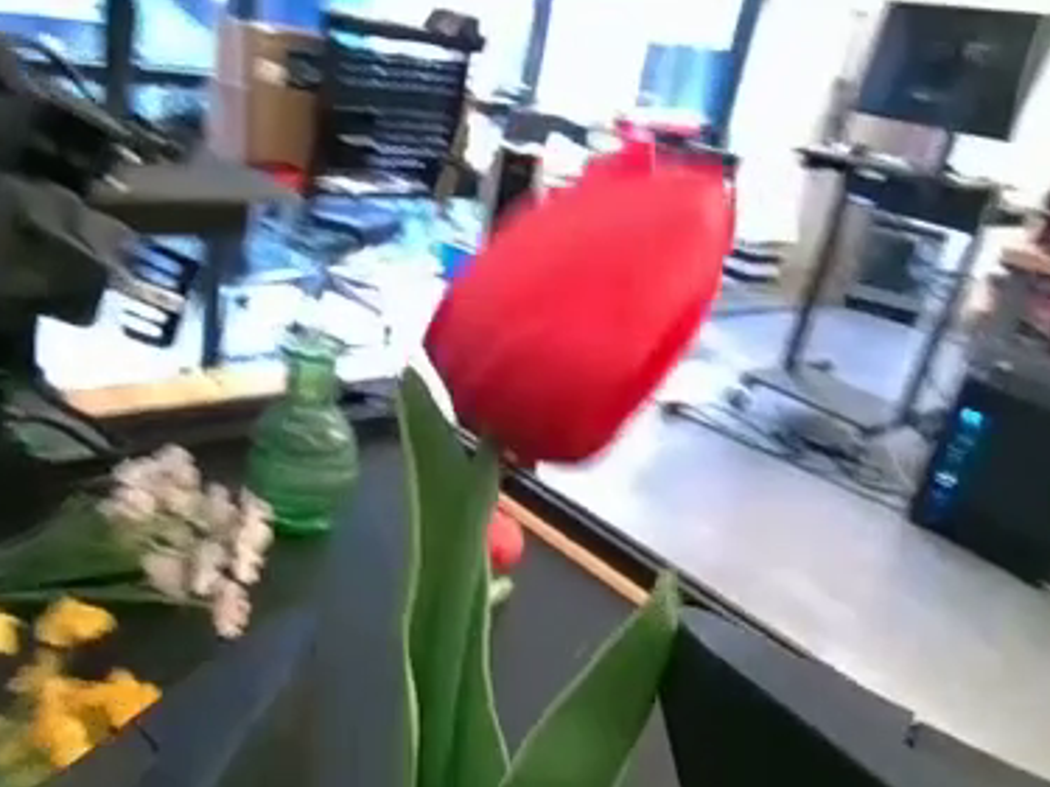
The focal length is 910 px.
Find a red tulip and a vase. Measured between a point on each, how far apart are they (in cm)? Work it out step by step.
Red tulip: pixel (572, 309), depth ~ 10.6 cm
Vase: pixel (306, 446), depth ~ 62.2 cm
Gap in the image plane ~ 9.9 cm
Depth gap = 62.2 - 10.6 = 51.6 cm
Distance = sqrt(gap in the image plane**2 + depth gap**2) = sqrt(9.9**2 + 51.6**2) = 52.5 cm
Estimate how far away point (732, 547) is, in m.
2.612
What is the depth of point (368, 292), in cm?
401.4
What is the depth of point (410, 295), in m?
4.090
